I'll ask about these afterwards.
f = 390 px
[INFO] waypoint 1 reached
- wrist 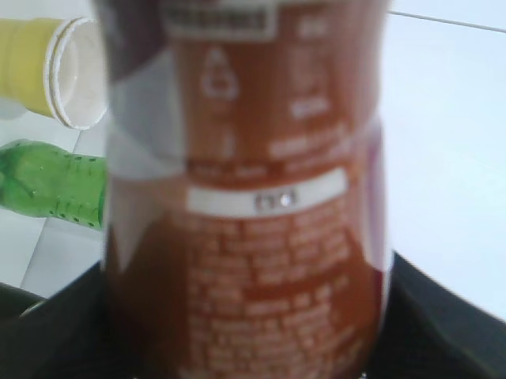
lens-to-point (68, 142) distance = 0.359 metres
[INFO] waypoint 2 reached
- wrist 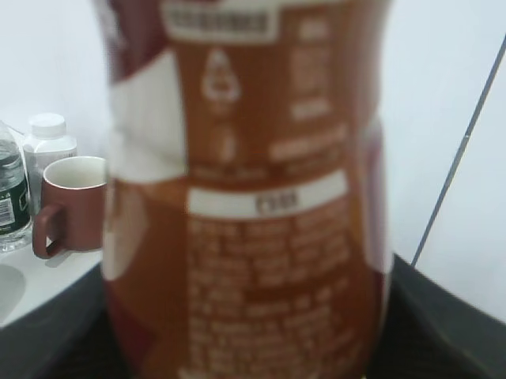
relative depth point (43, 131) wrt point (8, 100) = -0.189 metres
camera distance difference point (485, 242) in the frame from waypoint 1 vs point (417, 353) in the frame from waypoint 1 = 0.379 metres
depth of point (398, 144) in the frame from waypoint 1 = 0.451 metres
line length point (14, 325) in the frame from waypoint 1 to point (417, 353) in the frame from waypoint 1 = 0.074 metres
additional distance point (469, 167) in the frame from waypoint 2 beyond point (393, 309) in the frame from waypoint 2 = 0.343 metres
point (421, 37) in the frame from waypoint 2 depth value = 0.398 metres
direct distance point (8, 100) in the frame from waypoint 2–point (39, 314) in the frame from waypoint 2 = 0.682 metres
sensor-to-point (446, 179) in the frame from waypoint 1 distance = 0.454 metres
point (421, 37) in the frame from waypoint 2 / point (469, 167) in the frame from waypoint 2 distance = 0.150 metres
